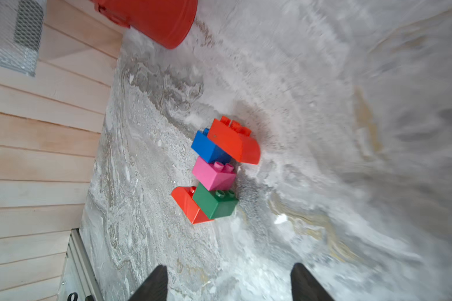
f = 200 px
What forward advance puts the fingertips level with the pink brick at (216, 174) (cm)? 9.2 cm
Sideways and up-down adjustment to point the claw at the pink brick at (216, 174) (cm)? left: 1.5 cm and up: 0.1 cm
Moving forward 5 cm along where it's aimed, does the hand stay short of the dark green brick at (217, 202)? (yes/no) yes
